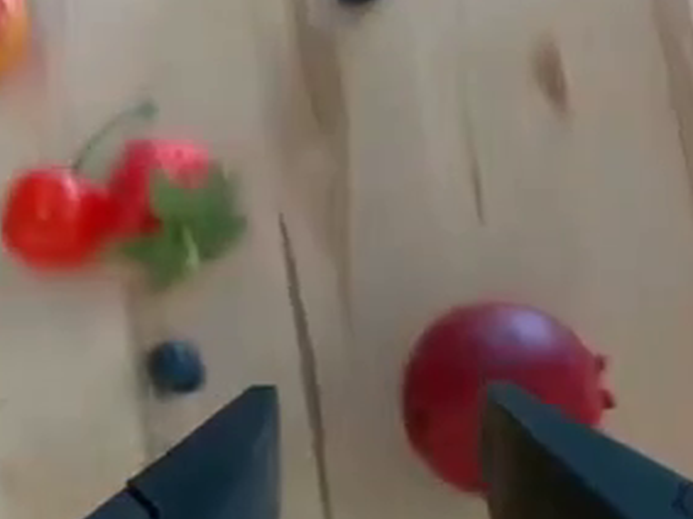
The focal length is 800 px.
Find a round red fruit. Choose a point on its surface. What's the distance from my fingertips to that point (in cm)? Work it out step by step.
Where the fingertips would meet: pixel (392, 432), depth ≈ 10.9 cm
Round red fruit: pixel (57, 226), depth ≈ 19.4 cm
Ahead = object depth - fingertip depth = 19.4 - 10.9 = 8.5 cm
Right of the fingertips ≈ -7.3 cm
Down from the fingertips ≈ -3.6 cm
Total distance = √(ahead² + right² + down²) = √(8.5² + (-7.3)² + (-3.6)²) = 11.8 cm
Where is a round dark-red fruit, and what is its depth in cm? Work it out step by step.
Location: (498, 341)
Edge pixels: (407, 435), (576, 336)
Span in the image = √((576 - 407)² + (435 - 336)²) = 196 px
True span ≈ 4.6 cm
Depth = focal length × true span / span in the image = 800 × 4.6 / 196 = 18.8 cm
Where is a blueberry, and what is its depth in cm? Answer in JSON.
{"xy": [175, 368], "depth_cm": 20.1}
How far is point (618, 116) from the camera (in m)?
0.23
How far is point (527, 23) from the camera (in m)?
0.23
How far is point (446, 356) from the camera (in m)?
0.18
